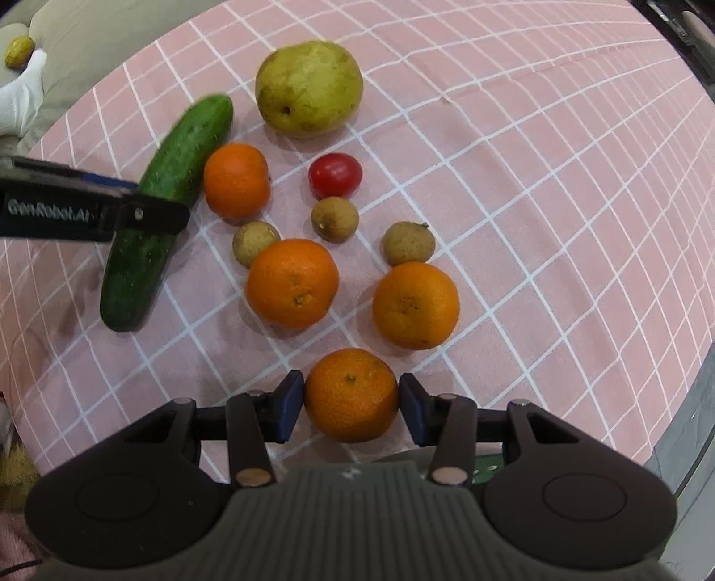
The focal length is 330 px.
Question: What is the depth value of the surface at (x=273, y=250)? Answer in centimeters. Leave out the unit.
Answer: 15.3

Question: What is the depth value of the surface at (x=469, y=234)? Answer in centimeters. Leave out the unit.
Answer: 19.6

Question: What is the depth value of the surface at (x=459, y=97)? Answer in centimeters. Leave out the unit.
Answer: 20.7

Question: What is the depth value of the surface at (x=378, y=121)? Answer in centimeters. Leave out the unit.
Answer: 20.2

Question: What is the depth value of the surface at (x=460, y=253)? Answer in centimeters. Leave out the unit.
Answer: 19.4

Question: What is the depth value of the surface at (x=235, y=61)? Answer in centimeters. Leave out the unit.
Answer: 20.6

